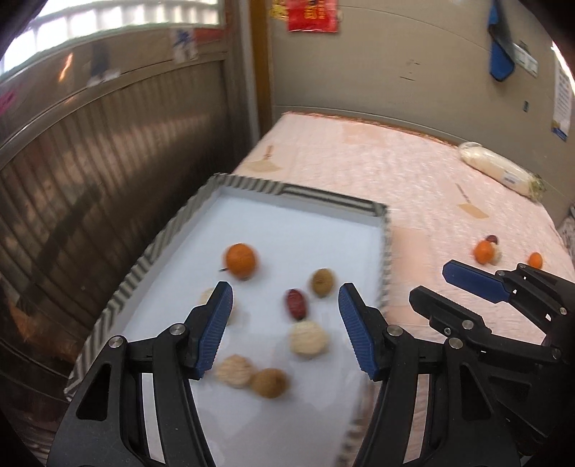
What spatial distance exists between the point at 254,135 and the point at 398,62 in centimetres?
56.9

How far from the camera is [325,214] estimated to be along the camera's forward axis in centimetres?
27.0

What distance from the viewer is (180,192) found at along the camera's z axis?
429 millimetres

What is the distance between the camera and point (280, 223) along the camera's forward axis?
266mm

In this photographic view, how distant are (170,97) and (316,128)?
1.124 feet

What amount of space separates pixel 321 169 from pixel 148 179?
302 millimetres

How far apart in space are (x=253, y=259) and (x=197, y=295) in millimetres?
68

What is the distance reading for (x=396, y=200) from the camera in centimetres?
29.8

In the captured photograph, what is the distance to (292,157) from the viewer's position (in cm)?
38.7

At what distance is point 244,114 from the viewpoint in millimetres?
621

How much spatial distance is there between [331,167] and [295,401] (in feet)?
1.107

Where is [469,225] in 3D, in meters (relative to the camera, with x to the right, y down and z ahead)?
(0.295, -0.015, 0.262)

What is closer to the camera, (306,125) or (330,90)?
(306,125)

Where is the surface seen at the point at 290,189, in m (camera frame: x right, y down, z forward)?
(0.007, -0.056, 0.265)

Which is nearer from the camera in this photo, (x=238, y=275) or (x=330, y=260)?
(x=238, y=275)

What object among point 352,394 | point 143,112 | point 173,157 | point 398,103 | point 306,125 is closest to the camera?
point 352,394

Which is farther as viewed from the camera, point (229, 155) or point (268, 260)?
point (229, 155)

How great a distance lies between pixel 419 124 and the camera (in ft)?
2.008

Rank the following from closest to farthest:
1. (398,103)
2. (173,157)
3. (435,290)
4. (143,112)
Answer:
1. (435,290)
2. (143,112)
3. (173,157)
4. (398,103)

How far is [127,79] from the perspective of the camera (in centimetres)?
20.4

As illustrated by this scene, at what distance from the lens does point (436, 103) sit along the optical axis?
53.3 centimetres

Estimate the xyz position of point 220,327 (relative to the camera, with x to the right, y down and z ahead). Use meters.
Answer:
(-0.030, 0.043, 0.093)

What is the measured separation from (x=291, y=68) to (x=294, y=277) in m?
0.721
